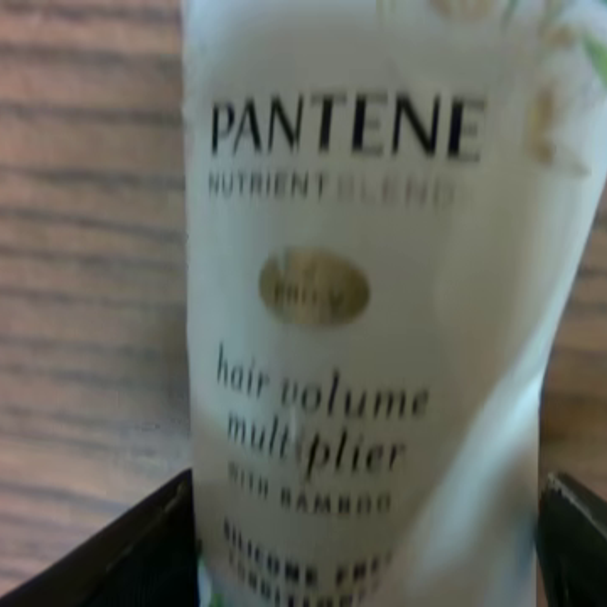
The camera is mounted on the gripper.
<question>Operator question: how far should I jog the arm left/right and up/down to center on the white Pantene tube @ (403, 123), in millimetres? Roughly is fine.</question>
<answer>4 to the right, 63 up</answer>
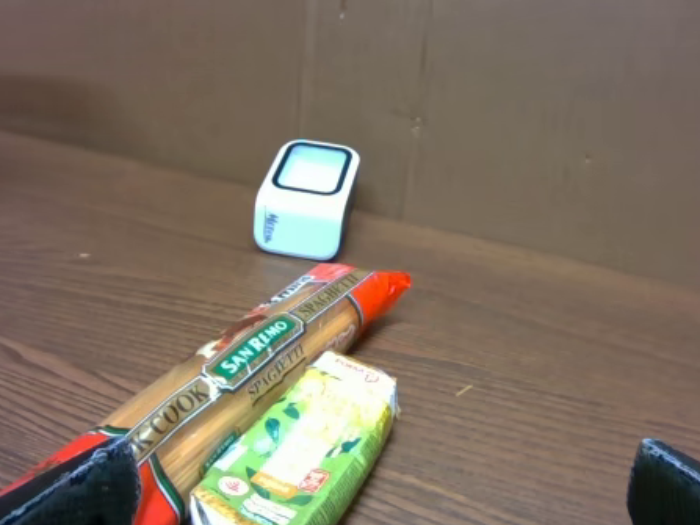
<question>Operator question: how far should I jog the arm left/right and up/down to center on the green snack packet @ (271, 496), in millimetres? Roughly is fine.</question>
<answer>53 to the left, 124 down</answer>
